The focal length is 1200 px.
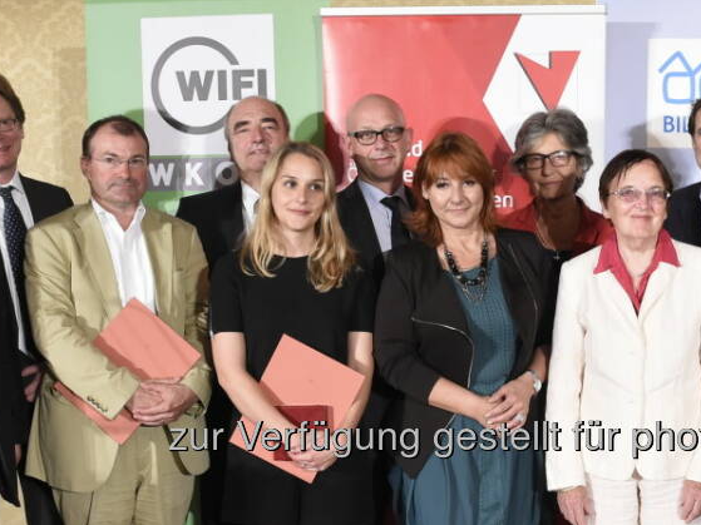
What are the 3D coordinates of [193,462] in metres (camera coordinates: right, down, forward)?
(-0.41, 0.54, 3.27)

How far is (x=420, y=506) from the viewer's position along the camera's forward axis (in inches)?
113

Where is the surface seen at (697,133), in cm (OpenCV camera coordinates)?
(93, -35, 315)

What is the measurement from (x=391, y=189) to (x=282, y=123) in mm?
376

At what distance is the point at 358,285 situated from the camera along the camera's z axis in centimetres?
299

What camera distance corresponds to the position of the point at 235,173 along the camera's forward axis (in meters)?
3.88

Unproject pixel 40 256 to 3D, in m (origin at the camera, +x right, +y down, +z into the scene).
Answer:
(-0.78, -0.01, 3.20)

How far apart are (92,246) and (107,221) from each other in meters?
0.08

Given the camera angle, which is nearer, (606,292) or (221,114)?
(606,292)

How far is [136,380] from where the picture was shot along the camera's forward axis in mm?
3138

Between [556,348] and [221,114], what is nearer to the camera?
[556,348]

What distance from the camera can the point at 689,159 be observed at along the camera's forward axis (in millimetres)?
3649

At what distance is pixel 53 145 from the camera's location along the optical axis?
5.19 m

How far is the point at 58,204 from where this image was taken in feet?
11.9

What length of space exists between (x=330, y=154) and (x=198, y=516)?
3.85 feet

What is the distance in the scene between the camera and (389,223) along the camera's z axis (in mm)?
3436

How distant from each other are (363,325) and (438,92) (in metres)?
1.02

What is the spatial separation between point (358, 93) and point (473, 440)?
1.33 m

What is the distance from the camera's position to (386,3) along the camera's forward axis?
4917 mm

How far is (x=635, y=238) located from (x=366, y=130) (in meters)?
0.93
